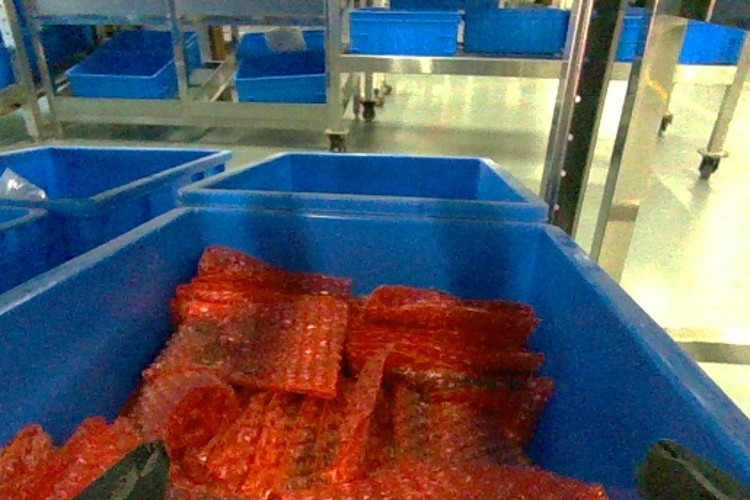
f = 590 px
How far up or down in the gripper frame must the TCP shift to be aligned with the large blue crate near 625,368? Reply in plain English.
It's 102 millimetres down.

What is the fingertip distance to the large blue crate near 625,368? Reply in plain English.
Looks like 246 millimetres.

